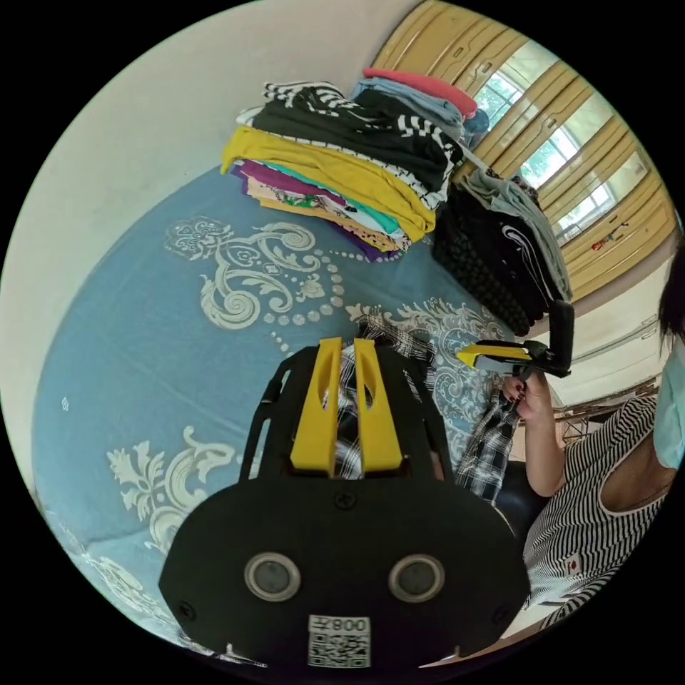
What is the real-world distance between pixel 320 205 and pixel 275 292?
23.3 cm

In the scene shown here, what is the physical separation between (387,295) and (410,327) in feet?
0.297

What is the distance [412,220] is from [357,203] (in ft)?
0.359

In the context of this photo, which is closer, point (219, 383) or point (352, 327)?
point (219, 383)

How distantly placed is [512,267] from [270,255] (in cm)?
68.3

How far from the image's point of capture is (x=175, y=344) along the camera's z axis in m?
0.271

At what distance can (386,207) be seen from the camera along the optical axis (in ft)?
0.986

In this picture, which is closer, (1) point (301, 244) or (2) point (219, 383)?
(2) point (219, 383)

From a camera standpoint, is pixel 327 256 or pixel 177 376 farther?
pixel 327 256

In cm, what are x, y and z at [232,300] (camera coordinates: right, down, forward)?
(-20.6, -8.8, 32.7)

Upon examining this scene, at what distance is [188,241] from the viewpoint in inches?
12.59

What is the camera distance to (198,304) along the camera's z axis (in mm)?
303

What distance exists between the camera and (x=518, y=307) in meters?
0.527

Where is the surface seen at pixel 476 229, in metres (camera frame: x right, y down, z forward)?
(0.371, -0.338, 0.438)

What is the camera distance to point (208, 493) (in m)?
0.225

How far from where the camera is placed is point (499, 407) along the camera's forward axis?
447 millimetres

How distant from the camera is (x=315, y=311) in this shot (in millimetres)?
376

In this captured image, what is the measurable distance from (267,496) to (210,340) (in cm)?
33.0

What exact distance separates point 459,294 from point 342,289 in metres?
0.388

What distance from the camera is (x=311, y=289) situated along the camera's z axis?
387 millimetres

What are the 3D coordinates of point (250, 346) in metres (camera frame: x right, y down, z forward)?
(-0.163, -0.004, 0.319)
